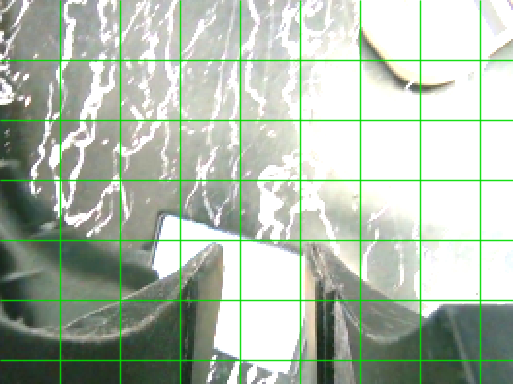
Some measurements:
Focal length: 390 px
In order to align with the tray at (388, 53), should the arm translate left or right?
right
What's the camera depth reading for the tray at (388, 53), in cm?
27.8 centimetres
